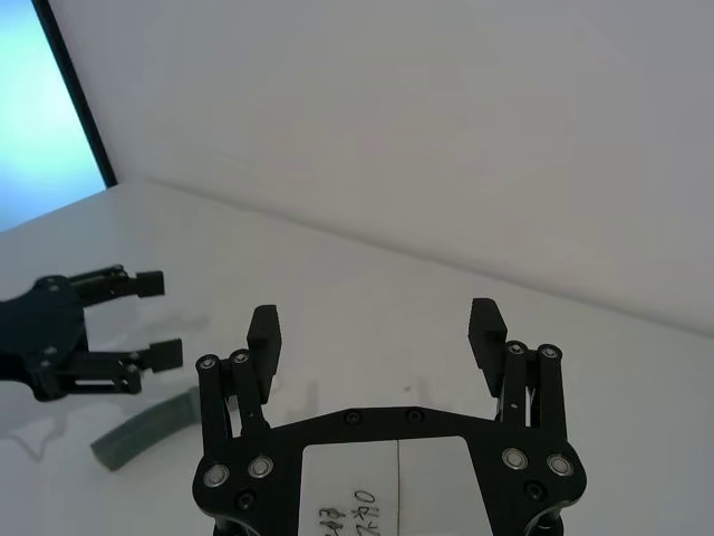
range to the spot at pixel column 571, row 403 = 14.6 inches.
estimated 3D distance, the spot at pixel column 417, row 264 to the spot at pixel column 571, row 403 = 9.3 inches.
the spot at pixel column 21, row 128 farther than the spot at pixel column 402, row 345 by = 11.9 inches.
Distance (the spot at pixel column 89, row 460, the spot at pixel column 384, row 185) = 16.3 inches.
line length the spot at pixel column 58, row 444 to the spot at pixel column 21, row 128 = 25.0 inches.
camera depth of the spot at pixel column 417, row 264 = 21.3 inches.
